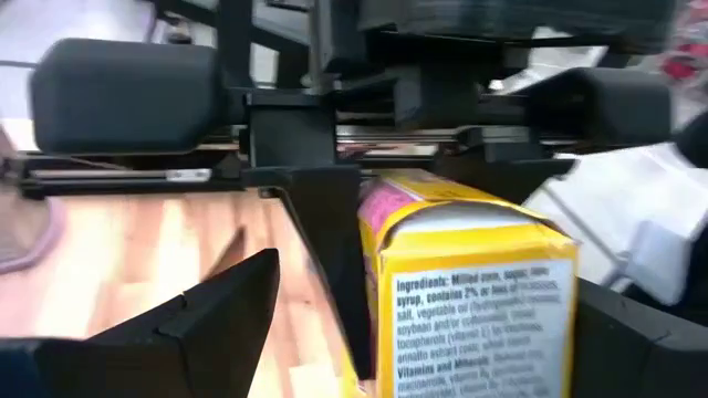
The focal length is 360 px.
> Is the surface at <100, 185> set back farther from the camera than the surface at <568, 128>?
yes
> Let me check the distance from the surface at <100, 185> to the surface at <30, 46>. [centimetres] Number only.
262
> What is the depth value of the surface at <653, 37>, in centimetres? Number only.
6
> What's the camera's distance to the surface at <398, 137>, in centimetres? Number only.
12
